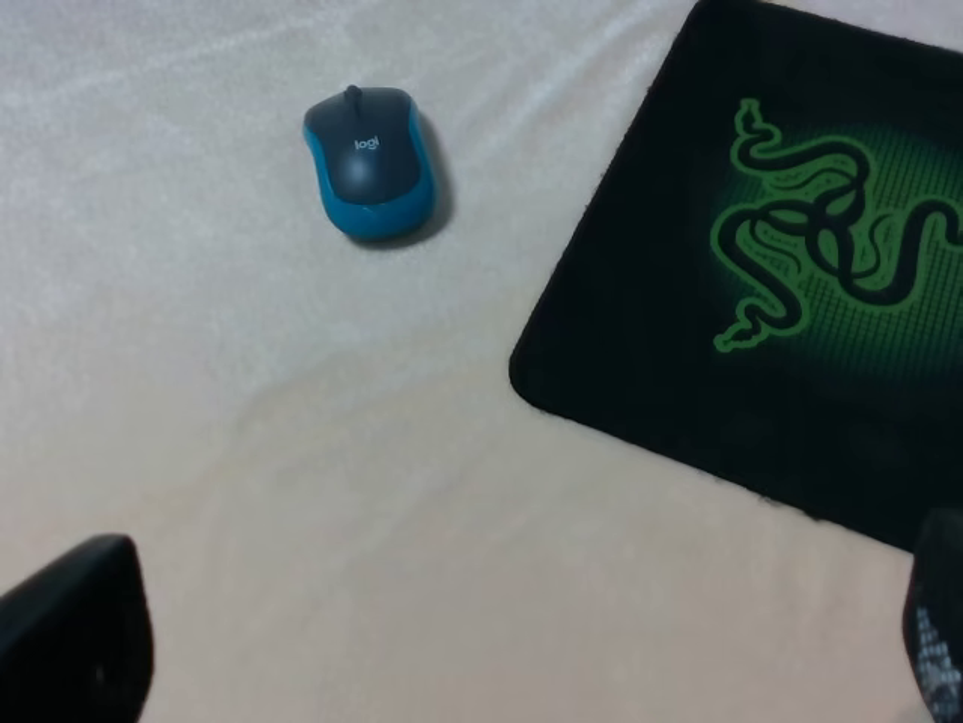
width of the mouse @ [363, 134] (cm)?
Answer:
5.2
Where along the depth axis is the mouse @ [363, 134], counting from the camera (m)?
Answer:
0.418
